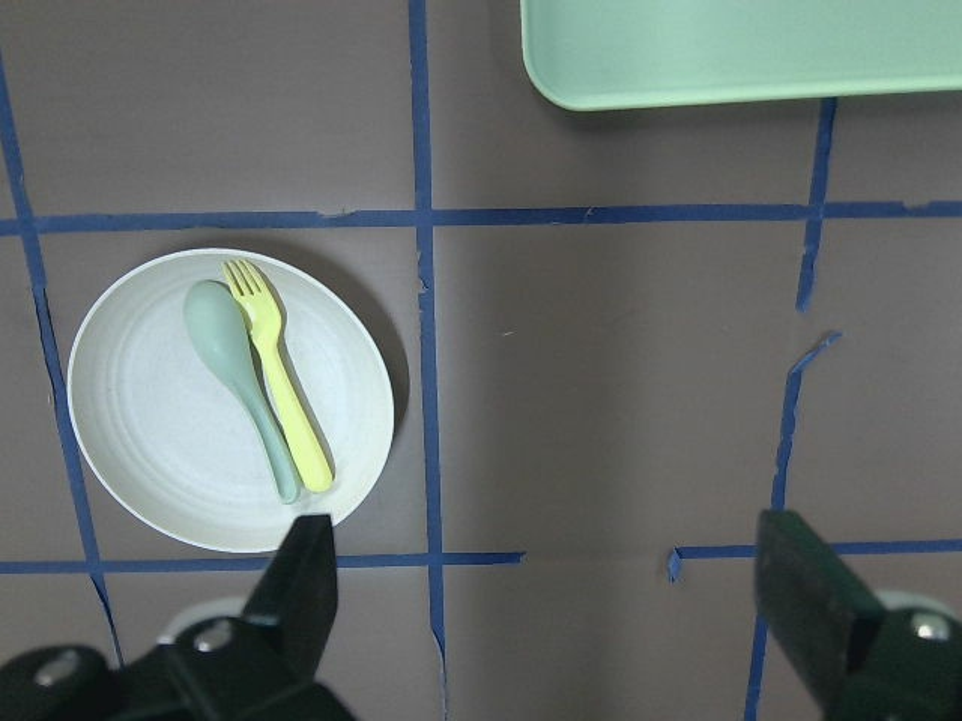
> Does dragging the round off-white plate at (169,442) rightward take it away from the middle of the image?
no
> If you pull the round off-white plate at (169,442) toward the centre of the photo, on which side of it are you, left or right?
right
